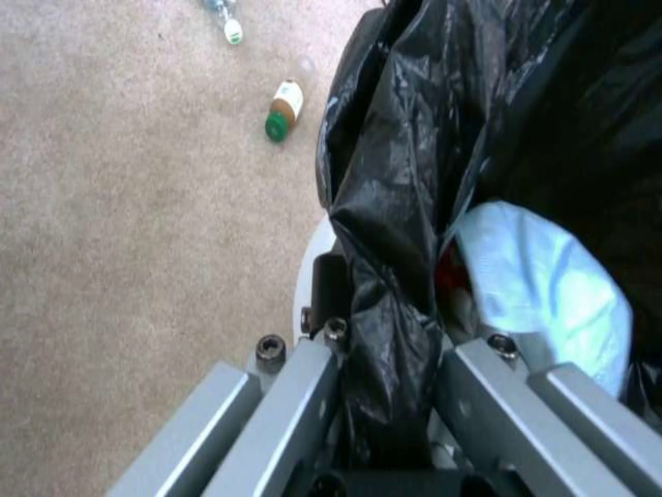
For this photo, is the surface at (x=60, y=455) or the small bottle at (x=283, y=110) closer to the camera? the surface at (x=60, y=455)
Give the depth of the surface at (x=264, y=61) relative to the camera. 71.6 cm
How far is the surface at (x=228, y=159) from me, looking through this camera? 58.1 cm
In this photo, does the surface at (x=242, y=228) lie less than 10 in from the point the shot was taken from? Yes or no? no
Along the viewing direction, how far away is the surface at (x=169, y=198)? 51.4 cm
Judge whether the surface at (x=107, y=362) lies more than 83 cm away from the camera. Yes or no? no
